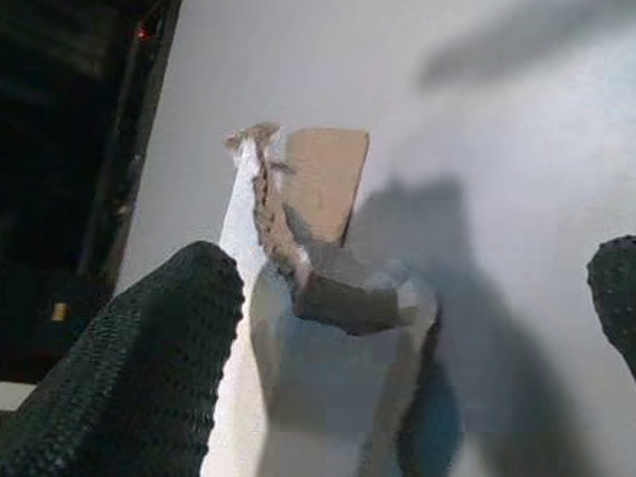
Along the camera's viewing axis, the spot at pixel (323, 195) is 0.20 m out.
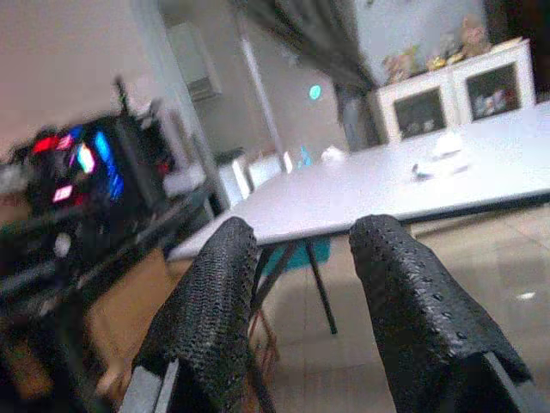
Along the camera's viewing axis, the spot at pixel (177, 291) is 0.07 m out.
